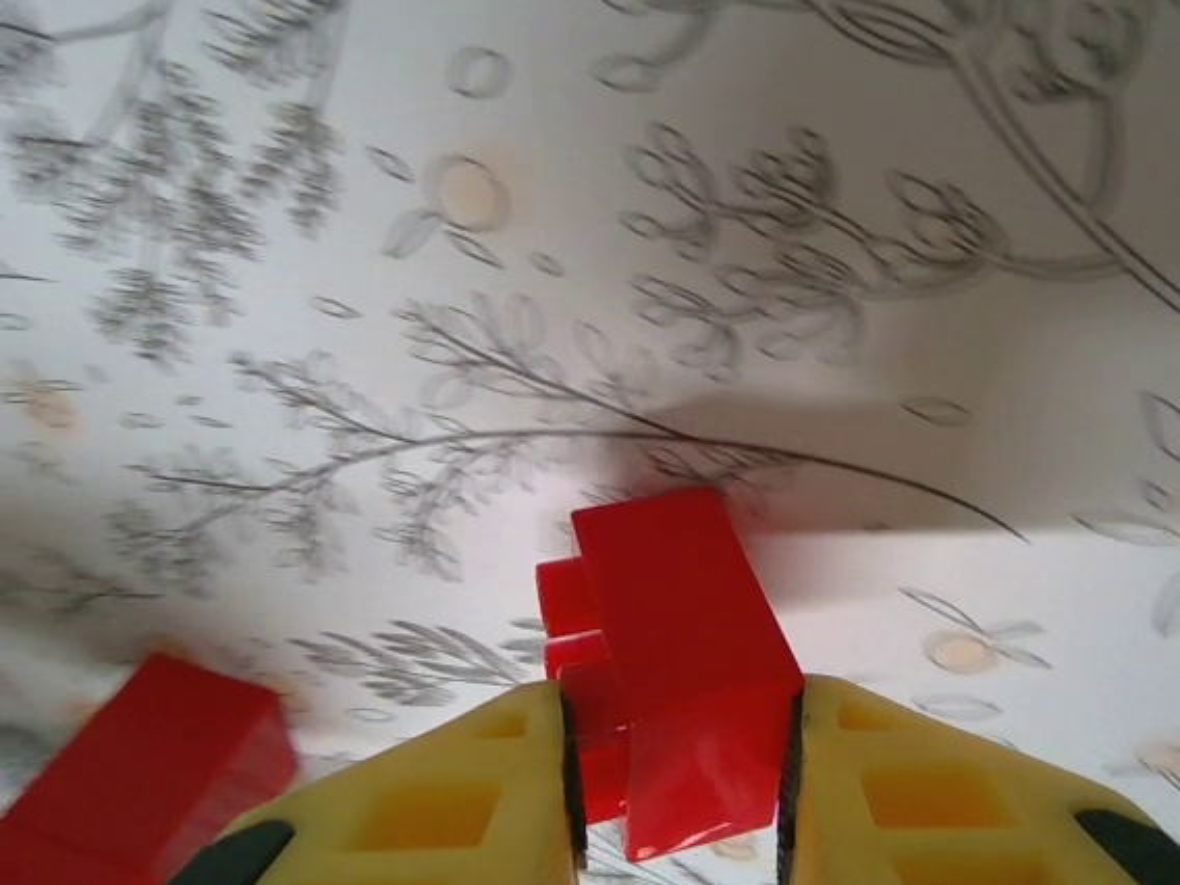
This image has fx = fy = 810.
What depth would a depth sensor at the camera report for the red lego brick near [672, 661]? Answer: The camera sees the red lego brick near [672, 661] at a depth of 0.088 metres.
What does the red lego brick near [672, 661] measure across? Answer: The real-world width of the red lego brick near [672, 661] is close to 0.024 metres.
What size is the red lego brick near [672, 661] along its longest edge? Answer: The estimated length of the red lego brick near [672, 661] is 0.042 metres.
